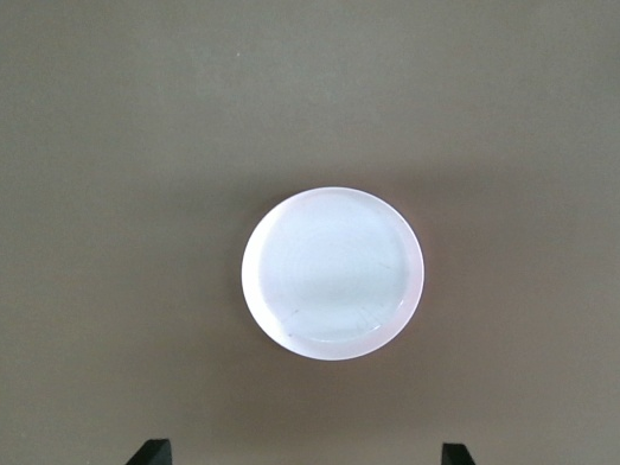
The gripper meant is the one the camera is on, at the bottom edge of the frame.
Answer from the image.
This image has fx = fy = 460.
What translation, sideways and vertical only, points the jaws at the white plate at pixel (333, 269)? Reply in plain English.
To face the white plate at pixel (333, 269) head-on, the hand should translate 0.6cm right and 4.0cm up.

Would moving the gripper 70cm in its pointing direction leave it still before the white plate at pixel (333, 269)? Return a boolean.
False

